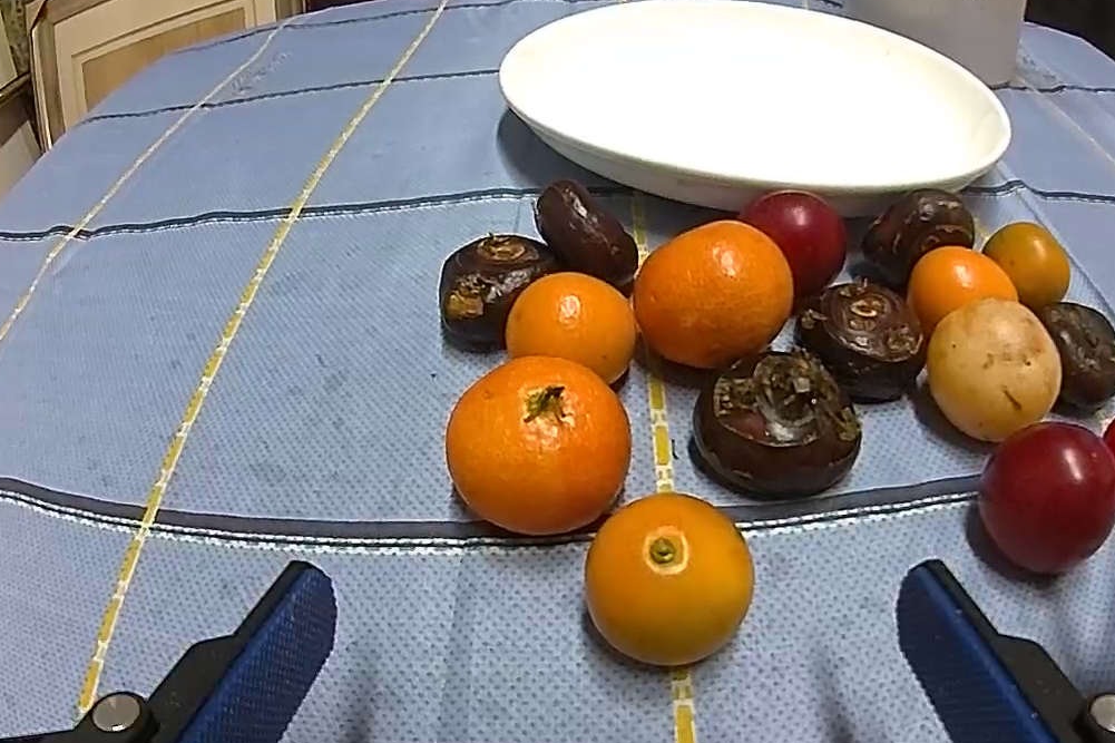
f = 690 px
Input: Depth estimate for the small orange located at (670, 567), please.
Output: Roughly 12.7 centimeters
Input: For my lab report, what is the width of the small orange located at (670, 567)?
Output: Roughly 3.4 centimeters
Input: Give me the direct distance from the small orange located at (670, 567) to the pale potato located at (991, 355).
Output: Roughly 11.3 centimeters
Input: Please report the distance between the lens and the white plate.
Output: Roughly 34.1 centimeters
